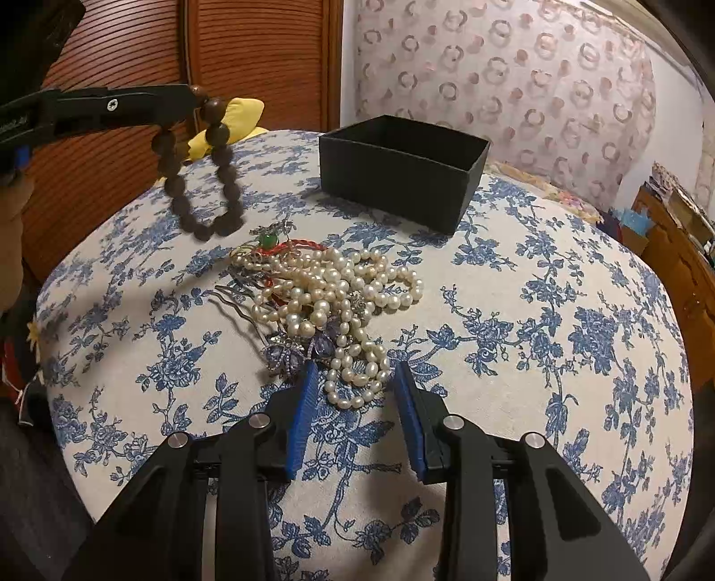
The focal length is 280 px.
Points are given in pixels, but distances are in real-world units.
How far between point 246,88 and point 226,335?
3.444 feet

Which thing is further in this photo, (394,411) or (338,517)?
(394,411)

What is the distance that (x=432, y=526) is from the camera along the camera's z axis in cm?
8.4

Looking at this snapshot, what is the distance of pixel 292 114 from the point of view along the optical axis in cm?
100.3

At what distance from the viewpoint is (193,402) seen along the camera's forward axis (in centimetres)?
11.7

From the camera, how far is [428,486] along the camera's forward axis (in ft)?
0.32

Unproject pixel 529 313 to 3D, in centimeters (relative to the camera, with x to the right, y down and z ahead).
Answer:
(11.5, 0.8, 15.7)

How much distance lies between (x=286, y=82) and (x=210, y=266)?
1.15m

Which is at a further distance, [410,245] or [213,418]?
[410,245]

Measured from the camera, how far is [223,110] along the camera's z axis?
9.9 cm

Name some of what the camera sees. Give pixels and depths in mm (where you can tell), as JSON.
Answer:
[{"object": "blue-flowered cloth", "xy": [536, 313], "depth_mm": 157}, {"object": "box", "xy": [401, 171], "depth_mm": 188}, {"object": "bracelet", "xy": [203, 178]}, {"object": "metal hair comb", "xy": [284, 357], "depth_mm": 125}]

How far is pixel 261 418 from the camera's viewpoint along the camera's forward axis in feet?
0.25

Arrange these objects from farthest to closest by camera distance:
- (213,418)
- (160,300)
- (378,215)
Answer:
(378,215) > (160,300) > (213,418)

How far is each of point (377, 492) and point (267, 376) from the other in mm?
77

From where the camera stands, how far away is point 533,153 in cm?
147.0

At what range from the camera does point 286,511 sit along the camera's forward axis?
8.8 cm

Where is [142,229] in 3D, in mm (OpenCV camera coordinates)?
(-225, -76, 219)

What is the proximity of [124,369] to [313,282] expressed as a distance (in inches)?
5.28
